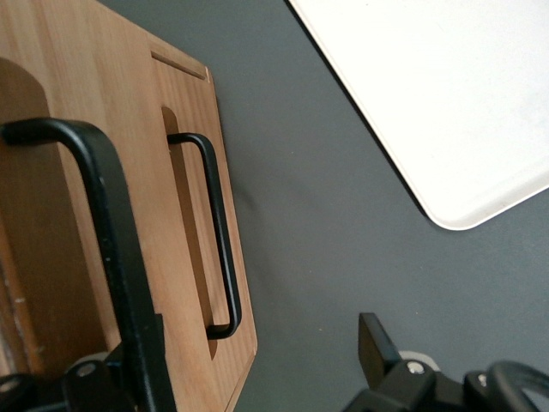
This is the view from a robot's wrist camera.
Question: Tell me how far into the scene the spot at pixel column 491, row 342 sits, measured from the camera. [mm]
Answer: 368 millimetres

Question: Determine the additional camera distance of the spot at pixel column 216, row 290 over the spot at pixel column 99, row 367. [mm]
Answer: 202 millimetres

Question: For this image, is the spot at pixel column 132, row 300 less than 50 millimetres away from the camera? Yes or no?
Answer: no

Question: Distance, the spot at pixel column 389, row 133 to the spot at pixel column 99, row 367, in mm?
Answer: 323 millimetres

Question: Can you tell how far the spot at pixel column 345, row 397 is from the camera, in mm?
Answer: 415 millimetres

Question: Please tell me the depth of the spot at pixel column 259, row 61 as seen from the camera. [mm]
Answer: 354 millimetres

